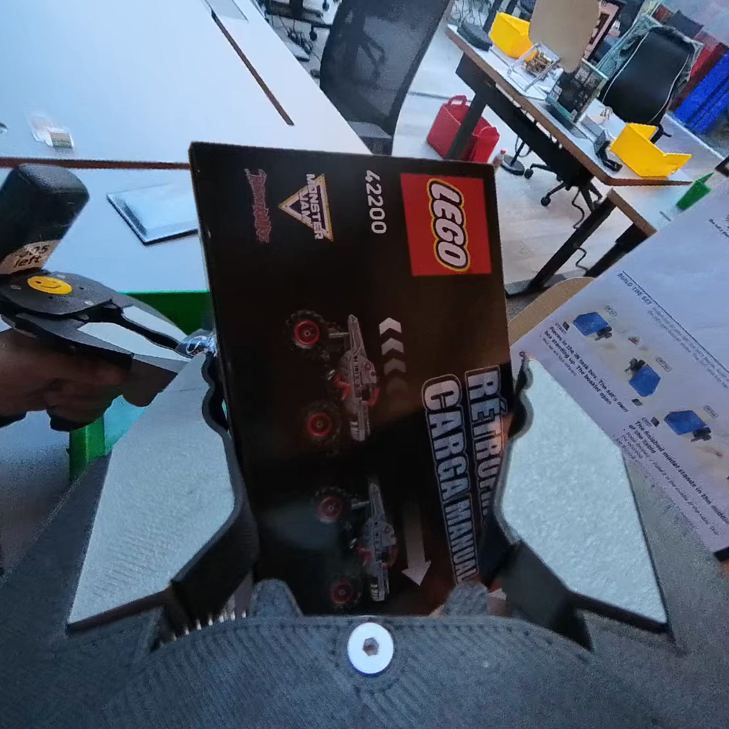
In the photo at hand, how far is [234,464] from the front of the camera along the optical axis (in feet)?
0.271

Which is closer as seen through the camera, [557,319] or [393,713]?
[393,713]

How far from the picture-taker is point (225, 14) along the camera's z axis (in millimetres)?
1146

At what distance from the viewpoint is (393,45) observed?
1345 millimetres

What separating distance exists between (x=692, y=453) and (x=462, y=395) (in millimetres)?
393

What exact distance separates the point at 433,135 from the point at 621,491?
327.7cm

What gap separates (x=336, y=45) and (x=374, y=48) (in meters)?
0.191

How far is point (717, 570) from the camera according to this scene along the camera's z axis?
61mm

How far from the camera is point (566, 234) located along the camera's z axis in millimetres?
2767

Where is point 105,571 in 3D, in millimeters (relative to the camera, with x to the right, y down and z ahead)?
(-42, 34, 61)

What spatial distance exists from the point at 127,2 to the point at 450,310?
4.451 feet

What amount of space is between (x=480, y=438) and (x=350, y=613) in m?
0.067

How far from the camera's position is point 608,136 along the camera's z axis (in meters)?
1.611

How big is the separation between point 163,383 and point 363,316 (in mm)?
249

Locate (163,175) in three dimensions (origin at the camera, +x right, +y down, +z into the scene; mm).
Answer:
(-340, -317, 677)

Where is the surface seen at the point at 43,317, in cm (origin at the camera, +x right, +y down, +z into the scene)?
(-22.0, -3.1, 26.9)

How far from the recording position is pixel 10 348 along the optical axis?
287mm

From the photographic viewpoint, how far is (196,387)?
0.354ft

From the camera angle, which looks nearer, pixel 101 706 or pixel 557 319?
pixel 101 706

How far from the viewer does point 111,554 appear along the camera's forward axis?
6.4cm
